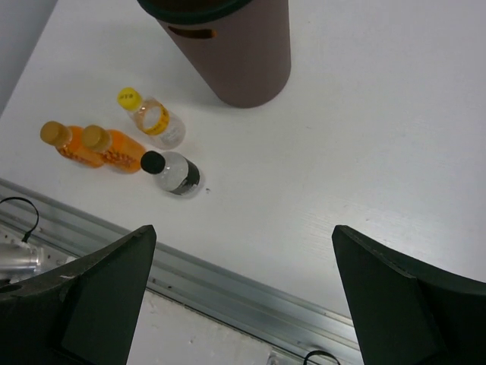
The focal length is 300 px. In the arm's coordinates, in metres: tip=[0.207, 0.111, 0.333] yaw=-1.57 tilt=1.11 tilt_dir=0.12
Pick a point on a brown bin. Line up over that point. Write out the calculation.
Brown bin: pixel (235, 41)
Going straight down, the gripper lands at: (296, 252)
Error right in the image: about -0.046 m
Error up in the image: about 0.246 m
Image right, in the arm's axes = (cos(yaw), sin(yaw)) = (cos(-1.57), sin(-1.57)) = (0.001, -1.000)
Image up, in the arm's axes = (-sin(yaw), cos(yaw)) = (1.000, 0.001)
Move = error right * image right + error up * image up = -0.046 * (0.001, -1.000) + 0.246 * (1.000, 0.001) = (0.246, 0.046) m
Target = tip + move = (0.207, 0.111) + (0.246, 0.046) = (0.453, 0.157) m
Distance to move = sqrt(0.246^2 + 0.046^2) = 0.250 m
Lined up already (within 0.02 m)? 0.250 >= 0.02, so no
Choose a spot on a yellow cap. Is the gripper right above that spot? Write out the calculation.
Yellow cap: pixel (129, 98)
Going straight down, the gripper lands at: (296, 252)
Error right in the image: about -0.220 m
Error up in the image: about 0.219 m
Image right, in the arm's axes = (cos(yaw), sin(yaw)) = (cos(-1.57), sin(-1.57)) = (0.001, -1.000)
Image up, in the arm's axes = (-sin(yaw), cos(yaw)) = (1.000, 0.001)
Move = error right * image right + error up * image up = -0.220 * (0.001, -1.000) + 0.219 * (1.000, 0.001) = (0.219, 0.220) m
Target = tip + move = (0.207, 0.111) + (0.219, 0.220) = (0.426, 0.331) m
Distance to move = sqrt(0.219^2 + 0.220^2) = 0.310 m
Lined up (within 0.02 m)? 0.310 >= 0.02, so no
